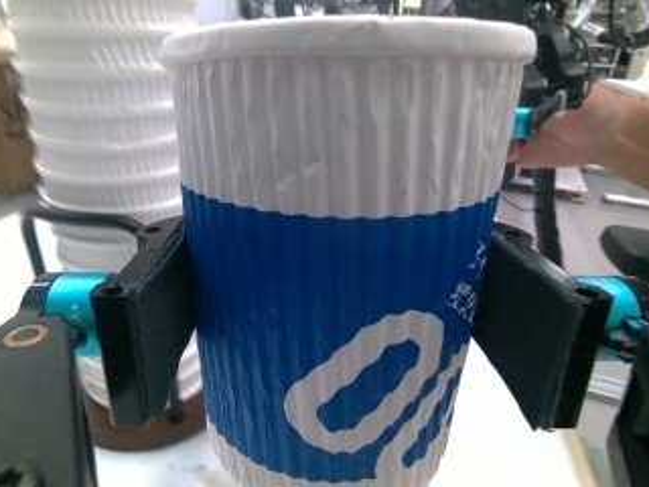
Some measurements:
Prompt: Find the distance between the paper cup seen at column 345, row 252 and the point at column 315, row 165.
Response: roughly 0.5in

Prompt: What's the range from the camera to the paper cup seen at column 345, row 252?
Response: roughly 2.6in

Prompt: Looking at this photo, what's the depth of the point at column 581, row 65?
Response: roughly 9.5in

